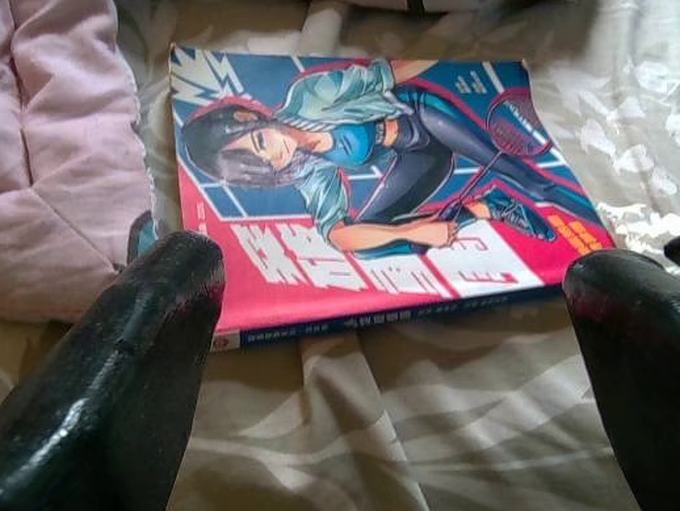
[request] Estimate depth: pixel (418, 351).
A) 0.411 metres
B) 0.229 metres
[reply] B) 0.229 metres
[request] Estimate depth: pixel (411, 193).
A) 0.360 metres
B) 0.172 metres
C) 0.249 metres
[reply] C) 0.249 metres
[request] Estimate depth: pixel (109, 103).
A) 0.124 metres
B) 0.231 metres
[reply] B) 0.231 metres
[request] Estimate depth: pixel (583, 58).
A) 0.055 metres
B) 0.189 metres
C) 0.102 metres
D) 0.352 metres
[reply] D) 0.352 metres
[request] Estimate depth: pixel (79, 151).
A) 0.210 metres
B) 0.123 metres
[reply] A) 0.210 metres
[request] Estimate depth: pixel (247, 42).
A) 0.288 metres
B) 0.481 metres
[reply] A) 0.288 metres
